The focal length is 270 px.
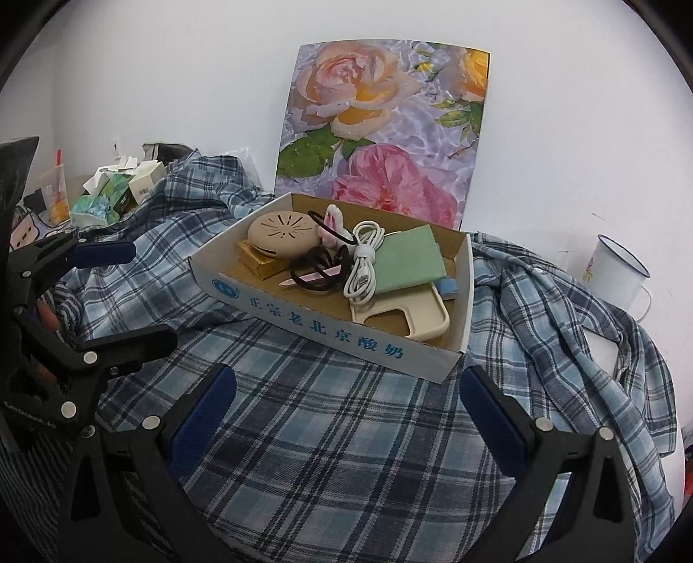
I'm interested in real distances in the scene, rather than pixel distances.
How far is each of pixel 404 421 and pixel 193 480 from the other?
139 millimetres

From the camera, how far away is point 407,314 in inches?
8.26

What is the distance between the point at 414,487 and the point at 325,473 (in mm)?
52

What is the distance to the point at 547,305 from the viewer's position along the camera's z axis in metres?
0.208

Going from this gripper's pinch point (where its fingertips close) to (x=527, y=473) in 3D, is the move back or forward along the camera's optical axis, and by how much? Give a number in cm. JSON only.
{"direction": "back", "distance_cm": 8.7}

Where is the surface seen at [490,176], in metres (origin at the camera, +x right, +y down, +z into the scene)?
(0.219, -0.171, 0.334)

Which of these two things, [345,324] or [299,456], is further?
[345,324]

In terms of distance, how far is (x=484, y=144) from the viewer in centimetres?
31.1

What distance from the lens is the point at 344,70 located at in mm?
296

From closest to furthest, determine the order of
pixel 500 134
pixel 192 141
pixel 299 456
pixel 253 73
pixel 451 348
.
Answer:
1. pixel 299 456
2. pixel 451 348
3. pixel 500 134
4. pixel 253 73
5. pixel 192 141

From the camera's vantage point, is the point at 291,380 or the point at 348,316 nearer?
the point at 291,380

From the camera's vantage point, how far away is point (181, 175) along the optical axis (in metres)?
0.351

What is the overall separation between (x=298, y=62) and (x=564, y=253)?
1.788ft

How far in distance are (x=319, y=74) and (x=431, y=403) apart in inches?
17.54

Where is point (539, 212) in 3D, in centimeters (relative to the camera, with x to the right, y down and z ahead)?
(30.7, -12.1, 32.7)

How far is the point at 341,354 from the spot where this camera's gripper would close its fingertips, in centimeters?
7.0

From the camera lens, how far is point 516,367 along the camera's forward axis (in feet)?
0.621

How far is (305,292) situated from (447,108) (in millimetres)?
291

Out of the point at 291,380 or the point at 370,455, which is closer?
the point at 370,455

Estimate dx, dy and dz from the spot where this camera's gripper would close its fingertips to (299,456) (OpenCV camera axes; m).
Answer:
(-0.028, 0.062, 0.003)

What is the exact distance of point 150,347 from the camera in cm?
9.8

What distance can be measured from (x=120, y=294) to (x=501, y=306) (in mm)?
408

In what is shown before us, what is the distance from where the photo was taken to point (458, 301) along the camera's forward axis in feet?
0.733

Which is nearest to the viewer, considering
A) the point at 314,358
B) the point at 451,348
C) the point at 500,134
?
the point at 451,348

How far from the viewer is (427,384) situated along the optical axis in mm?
178

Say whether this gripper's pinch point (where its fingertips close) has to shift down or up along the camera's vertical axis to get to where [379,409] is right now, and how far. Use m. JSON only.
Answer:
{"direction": "down", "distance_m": 0.042}

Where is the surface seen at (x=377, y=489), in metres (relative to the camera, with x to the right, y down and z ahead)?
(0.018, 0.113, 0.119)
